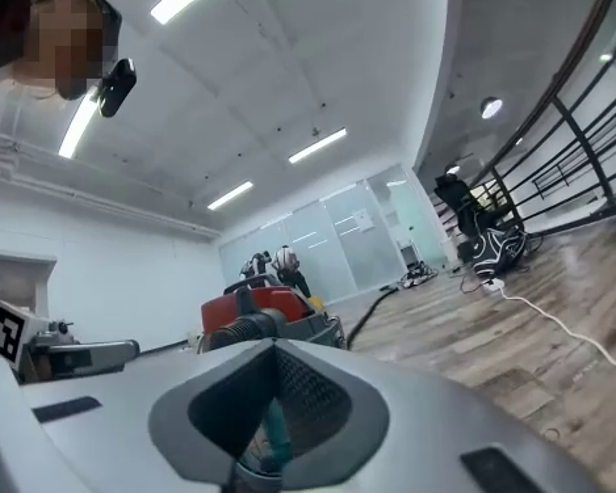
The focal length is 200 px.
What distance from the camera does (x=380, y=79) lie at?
3.306 metres

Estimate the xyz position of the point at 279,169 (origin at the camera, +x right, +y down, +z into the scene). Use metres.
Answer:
(-0.765, -2.151, 5.294)

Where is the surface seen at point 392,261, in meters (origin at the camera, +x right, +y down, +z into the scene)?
(1.873, 0.329, 4.353)

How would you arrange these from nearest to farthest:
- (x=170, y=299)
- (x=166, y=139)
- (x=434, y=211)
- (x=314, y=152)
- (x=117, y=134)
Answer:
(x=117, y=134)
(x=166, y=139)
(x=170, y=299)
(x=434, y=211)
(x=314, y=152)

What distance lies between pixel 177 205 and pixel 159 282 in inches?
89.68

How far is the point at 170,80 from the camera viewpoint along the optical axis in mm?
2087

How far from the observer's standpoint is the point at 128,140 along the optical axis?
257.4 centimetres

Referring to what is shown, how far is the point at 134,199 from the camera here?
11.260ft

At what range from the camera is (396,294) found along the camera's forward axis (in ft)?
8.638

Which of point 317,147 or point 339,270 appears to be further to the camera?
point 339,270

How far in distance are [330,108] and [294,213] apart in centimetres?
264.1

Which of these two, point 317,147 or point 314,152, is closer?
point 317,147

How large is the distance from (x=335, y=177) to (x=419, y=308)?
405.9cm

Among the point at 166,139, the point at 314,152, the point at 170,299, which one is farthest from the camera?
the point at 314,152

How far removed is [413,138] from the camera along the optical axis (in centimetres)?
363.6

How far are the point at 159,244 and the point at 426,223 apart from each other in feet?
20.924

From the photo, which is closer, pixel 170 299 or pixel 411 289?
pixel 411 289

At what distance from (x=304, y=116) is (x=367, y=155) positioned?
1.805 meters

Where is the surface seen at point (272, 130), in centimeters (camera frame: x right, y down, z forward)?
(-72.3, -260.5, 402.2)

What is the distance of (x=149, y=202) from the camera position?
3.807 meters

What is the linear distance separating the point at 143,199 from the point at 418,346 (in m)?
5.465

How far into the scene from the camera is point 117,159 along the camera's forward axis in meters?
2.764

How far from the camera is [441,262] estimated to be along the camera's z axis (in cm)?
411.5
